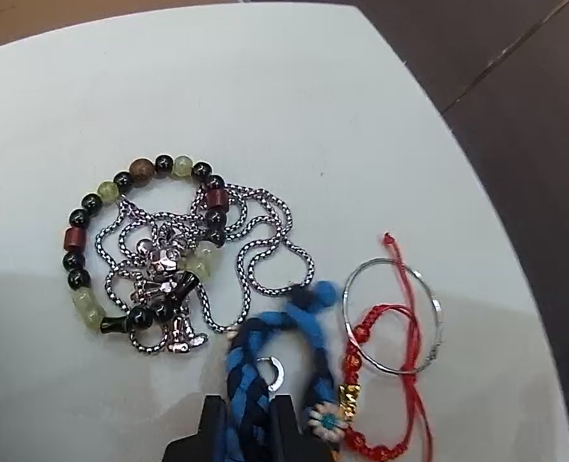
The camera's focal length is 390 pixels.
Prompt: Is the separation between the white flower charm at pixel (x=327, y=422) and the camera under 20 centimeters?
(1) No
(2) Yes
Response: (2) Yes

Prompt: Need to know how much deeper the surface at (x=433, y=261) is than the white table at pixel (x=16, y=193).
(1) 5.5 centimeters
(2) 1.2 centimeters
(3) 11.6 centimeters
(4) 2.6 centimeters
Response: (1) 5.5 centimeters

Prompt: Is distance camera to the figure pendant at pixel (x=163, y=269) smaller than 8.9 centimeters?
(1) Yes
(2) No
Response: (2) No

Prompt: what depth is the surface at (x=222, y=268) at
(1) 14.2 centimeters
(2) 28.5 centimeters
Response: (1) 14.2 centimeters

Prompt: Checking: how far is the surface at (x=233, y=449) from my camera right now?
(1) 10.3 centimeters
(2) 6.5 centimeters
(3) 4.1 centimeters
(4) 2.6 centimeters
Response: (1) 10.3 centimeters

